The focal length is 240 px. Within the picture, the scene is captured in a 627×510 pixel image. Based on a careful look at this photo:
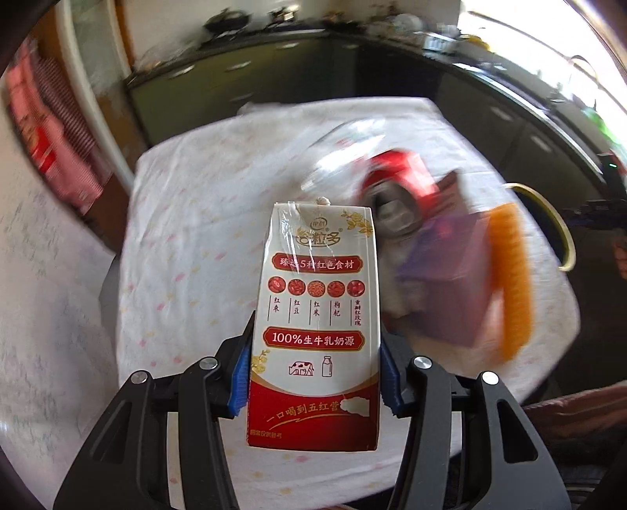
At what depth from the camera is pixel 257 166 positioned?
31.4 centimetres

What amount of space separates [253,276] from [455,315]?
17.8 centimetres

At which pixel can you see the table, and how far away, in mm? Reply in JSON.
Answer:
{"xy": [188, 243], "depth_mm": 247}

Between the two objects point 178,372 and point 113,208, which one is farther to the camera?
point 113,208

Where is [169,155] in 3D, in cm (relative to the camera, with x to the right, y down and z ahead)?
(-24.0, -17.2, 32.8)

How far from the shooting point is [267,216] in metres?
0.26

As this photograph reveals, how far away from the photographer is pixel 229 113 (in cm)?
126.0

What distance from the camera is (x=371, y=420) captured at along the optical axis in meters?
0.07

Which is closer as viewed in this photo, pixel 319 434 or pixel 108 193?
pixel 319 434

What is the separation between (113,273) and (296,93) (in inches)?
62.81

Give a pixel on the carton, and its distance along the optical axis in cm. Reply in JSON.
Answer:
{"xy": [315, 329], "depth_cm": 9.3}

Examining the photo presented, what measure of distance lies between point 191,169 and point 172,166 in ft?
0.14

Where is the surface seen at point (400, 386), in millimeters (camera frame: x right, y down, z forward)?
(29, 43, 68)

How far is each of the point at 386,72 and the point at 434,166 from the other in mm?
1029

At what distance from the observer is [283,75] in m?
1.20

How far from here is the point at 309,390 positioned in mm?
82

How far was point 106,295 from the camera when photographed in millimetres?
947

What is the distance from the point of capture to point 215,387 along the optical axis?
6.9cm

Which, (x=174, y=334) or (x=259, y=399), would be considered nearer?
(x=259, y=399)
